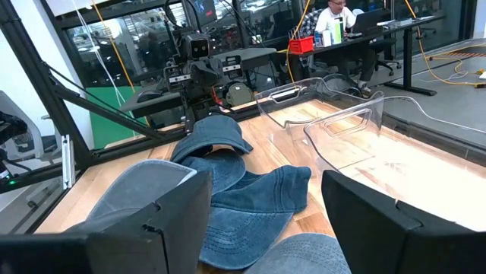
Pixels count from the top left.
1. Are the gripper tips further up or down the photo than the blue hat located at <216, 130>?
down
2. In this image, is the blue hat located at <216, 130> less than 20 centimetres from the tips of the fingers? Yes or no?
no
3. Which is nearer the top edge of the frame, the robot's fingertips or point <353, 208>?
the robot's fingertips
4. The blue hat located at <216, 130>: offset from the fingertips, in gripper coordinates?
left 7.0 centimetres, then down 9.6 centimetres, then forward 34.2 centimetres
